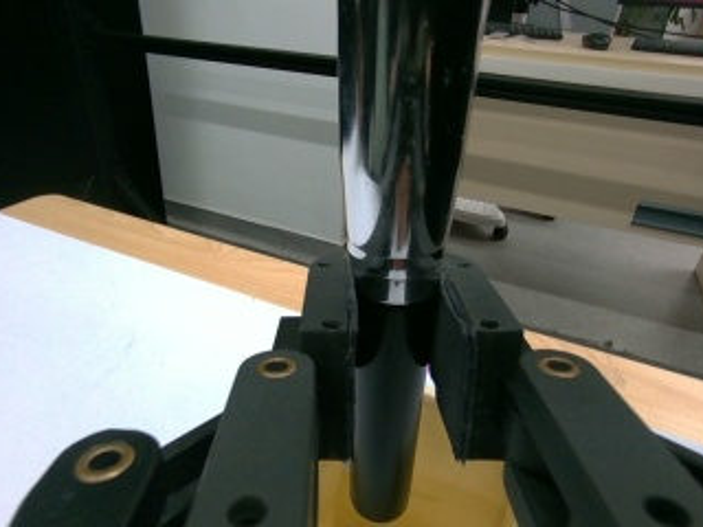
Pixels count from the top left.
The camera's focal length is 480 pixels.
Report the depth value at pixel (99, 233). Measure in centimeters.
Roughly 54.0 cm

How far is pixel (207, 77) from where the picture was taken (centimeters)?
Roughly 152.8 cm

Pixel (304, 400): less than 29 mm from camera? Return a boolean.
False

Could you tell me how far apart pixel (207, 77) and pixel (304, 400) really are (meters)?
Roughly 1.653 m

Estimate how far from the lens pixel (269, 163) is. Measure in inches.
Roughly 62.4 in

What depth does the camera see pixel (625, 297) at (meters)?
Roughly 1.521 m

